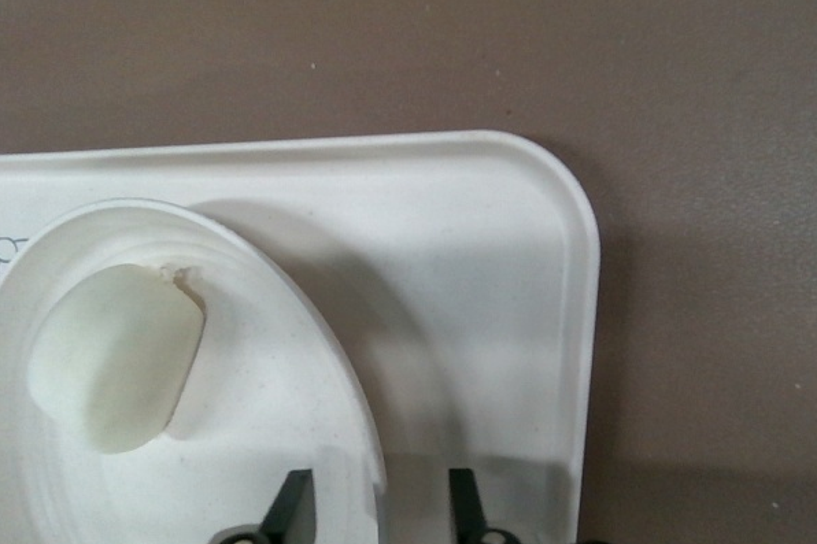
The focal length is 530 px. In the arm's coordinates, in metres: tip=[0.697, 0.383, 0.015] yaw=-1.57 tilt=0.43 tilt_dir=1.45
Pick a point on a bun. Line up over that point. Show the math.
Bun: at (117, 356)
Going straight down, the gripper lands at: (395, 483)
Gap right in the image ≈ -0.081 m
Gap up in the image ≈ 0.043 m
Image right, in the arm's axes = (cos(yaw), sin(yaw)) = (cos(-1.57), sin(-1.57)) = (0.001, -1.000)
Image up, in the arm's axes = (-sin(yaw), cos(yaw)) = (1.000, 0.001)
Move = gap right × image right + gap up × image up = -0.081 × (0.001, -1.000) + 0.043 × (1.000, 0.001) = (0.043, 0.081) m
New position = tip + move = (0.697, 0.383) + (0.043, 0.081) = (0.740, 0.464) m
Length of the move = √(0.043² + 0.081²) = 0.092 m
Lined up to begin with (within 0.02 m)? 0.092 ≥ 0.02, so no
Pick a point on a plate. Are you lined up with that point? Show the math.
Plate: at (273, 425)
Going straight down, the gripper lands at: (395, 483)
Gap right in the image ≈ -0.052 m
Gap up in the image ≈ 0.013 m
Image right, in the arm's axes = (cos(yaw), sin(yaw)) = (cos(-1.57), sin(-1.57)) = (0.001, -1.000)
Image up, in the arm's axes = (-sin(yaw), cos(yaw)) = (1.000, 0.001)
Move = gap right × image right + gap up × image up = -0.052 × (0.001, -1.000) + 0.013 × (1.000, 0.001) = (0.013, 0.052) m
New position = tip + move = (0.697, 0.383) + (0.013, 0.052) = (0.710, 0.435) m
Length of the move = √(0.013² + 0.052²) = 0.054 m
Lined up (within 0.02 m)? 0.054 ≥ 0.02, so no
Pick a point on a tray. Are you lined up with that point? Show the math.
Tray: at (479, 274)
Going straight down, the gripper lands at: (395, 483)
Gap right in the image ≈ 0.027 m
Gap up in the image ≈ 0.069 m
Image right, in the arm's axes = (cos(yaw), sin(yaw)) = (cos(-1.57), sin(-1.57)) = (0.001, -1.000)
Image up, in the arm's axes = (-sin(yaw), cos(yaw)) = (1.000, 0.001)
Move = gap right × image right + gap up × image up = 0.027 × (0.001, -1.000) + 0.069 × (1.000, 0.001) = (0.069, -0.027) m
New position = tip + move = (0.697, 0.383) + (0.069, -0.027) = (0.766, 0.356) m
Length of the move = √(0.069² + (-0.027)²) = 0.074 m
Lined up (within 0.02 m)? 0.074 ≥ 0.02, so no
